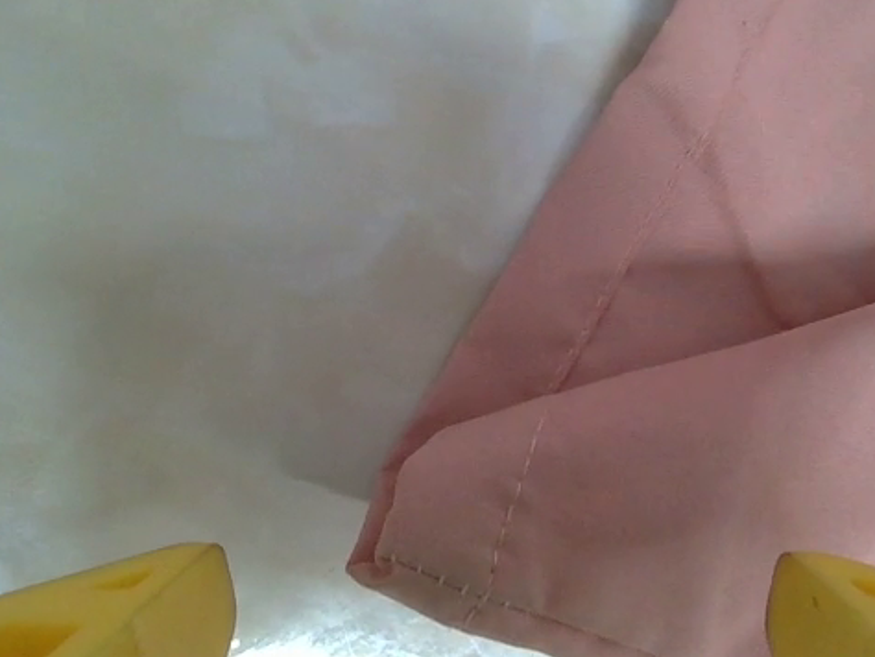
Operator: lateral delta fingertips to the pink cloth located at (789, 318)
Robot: Should be 2.2 inches to the right.
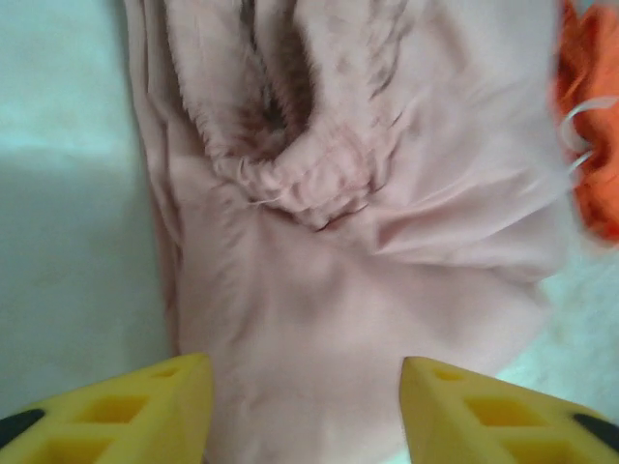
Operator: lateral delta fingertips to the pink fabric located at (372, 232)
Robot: Should be 0.9 inches to the right.
